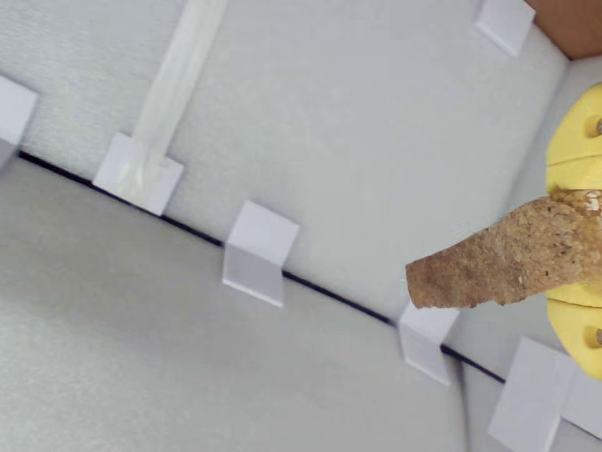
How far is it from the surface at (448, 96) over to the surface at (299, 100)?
20 centimeters
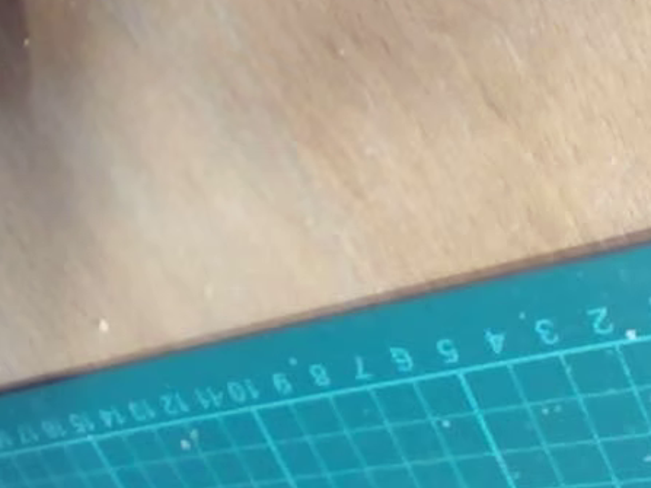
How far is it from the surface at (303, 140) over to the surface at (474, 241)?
5 centimeters
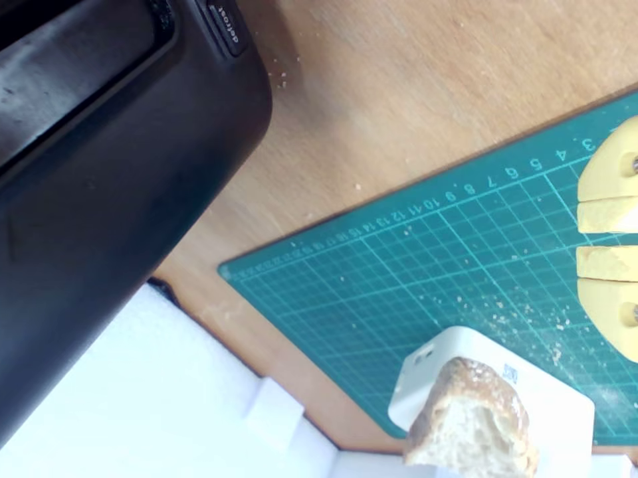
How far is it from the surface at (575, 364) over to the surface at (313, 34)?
32 centimeters
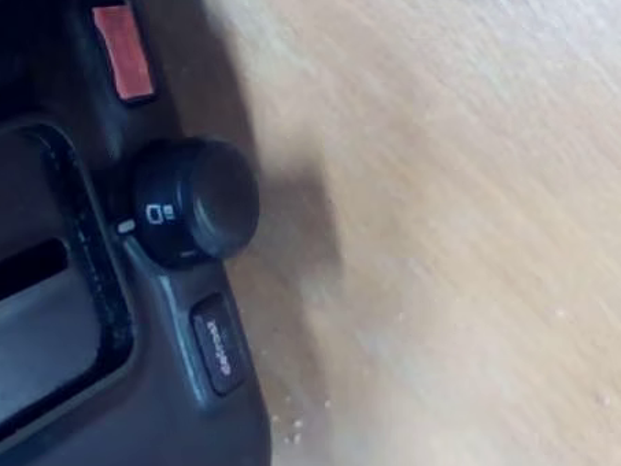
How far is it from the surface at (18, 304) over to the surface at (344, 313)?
13 centimeters
